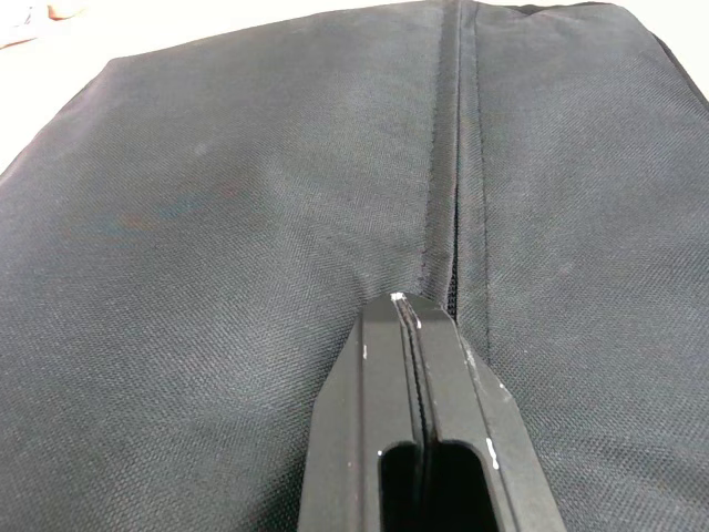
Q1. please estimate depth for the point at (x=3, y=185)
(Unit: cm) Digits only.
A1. 14.4

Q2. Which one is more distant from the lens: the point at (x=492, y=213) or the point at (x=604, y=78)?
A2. point at (x=604, y=78)

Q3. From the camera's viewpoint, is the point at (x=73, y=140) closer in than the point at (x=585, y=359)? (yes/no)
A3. No.

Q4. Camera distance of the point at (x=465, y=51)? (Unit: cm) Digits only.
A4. 17.0

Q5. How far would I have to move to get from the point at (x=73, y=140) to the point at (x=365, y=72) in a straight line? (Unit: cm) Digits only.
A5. 10.7

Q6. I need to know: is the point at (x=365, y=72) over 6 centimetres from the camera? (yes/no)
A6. Yes.

